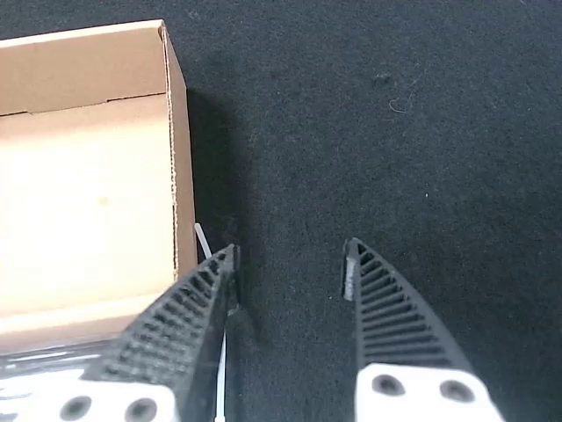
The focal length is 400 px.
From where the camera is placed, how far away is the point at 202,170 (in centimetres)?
22.5

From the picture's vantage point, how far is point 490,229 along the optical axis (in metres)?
0.20

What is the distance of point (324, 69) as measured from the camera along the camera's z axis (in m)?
0.25

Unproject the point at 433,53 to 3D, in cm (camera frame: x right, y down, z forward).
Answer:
(9.8, -9.6, 25.0)

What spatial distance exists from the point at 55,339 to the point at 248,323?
0.08 m

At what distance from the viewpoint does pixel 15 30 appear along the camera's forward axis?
0.28m

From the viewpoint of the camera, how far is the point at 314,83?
246 mm

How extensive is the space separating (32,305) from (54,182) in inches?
2.72

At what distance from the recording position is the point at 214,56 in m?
0.26

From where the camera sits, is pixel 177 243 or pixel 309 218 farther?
pixel 309 218

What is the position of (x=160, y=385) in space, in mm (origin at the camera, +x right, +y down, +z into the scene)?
(-23, 35, 79)

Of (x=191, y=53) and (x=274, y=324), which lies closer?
(x=274, y=324)

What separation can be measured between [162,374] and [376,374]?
44 millimetres

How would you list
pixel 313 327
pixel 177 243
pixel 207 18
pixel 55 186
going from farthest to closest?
pixel 207 18, pixel 55 186, pixel 313 327, pixel 177 243

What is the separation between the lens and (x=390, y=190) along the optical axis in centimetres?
21.3

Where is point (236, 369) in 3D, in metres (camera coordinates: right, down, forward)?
(-0.018, 0.074, 0.181)

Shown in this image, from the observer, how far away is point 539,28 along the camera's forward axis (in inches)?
9.94

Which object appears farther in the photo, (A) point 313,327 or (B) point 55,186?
(B) point 55,186

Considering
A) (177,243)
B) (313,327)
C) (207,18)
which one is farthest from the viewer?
(207,18)

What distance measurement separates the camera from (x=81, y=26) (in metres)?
0.28

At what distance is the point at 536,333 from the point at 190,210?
0.554 feet

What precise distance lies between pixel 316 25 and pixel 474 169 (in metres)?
0.14

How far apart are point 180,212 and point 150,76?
0.10 m
